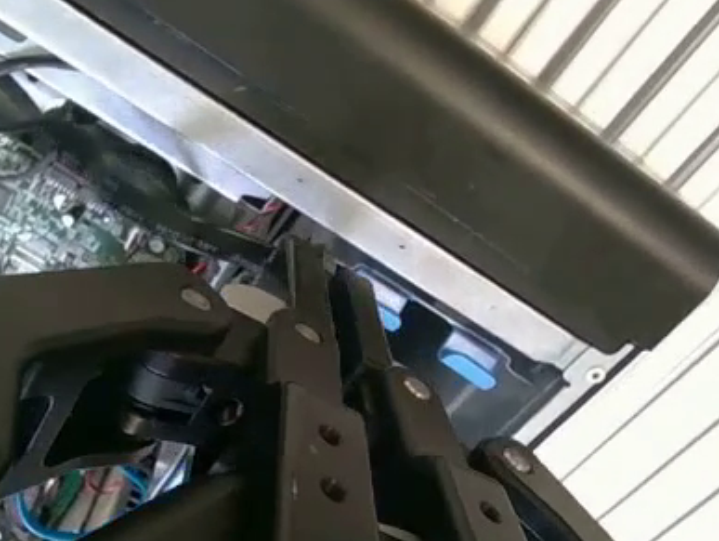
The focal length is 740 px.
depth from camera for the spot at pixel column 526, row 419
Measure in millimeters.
About 200 mm.
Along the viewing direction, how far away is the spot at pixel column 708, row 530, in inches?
Around 17.4 in.
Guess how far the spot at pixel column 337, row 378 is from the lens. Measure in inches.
The depth is 4.4 in.
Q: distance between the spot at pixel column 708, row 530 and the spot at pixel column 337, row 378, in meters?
0.415 m or so.
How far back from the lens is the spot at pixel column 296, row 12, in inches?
Close to 5.9 in.
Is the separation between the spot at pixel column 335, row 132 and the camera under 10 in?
yes
